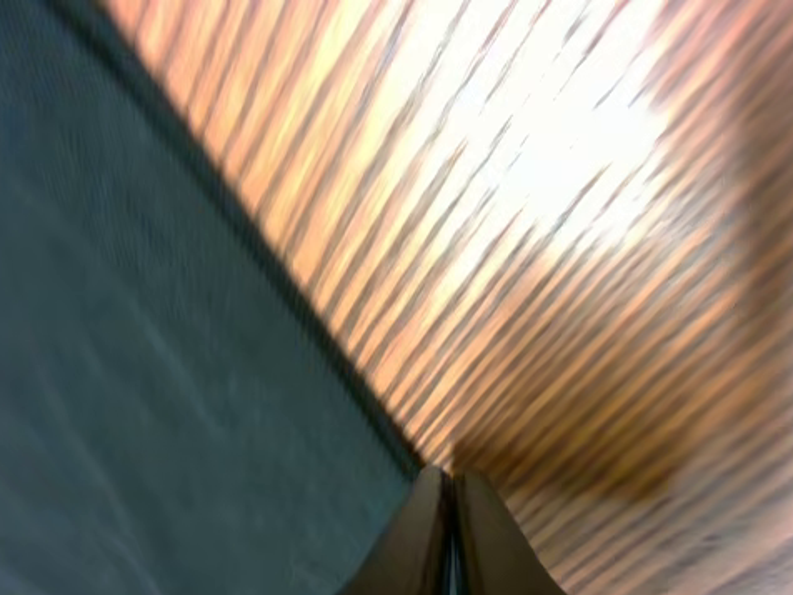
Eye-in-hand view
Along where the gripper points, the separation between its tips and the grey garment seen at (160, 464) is 3.7 centimetres.
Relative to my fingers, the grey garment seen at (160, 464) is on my left.
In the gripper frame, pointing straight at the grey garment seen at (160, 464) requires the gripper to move down.
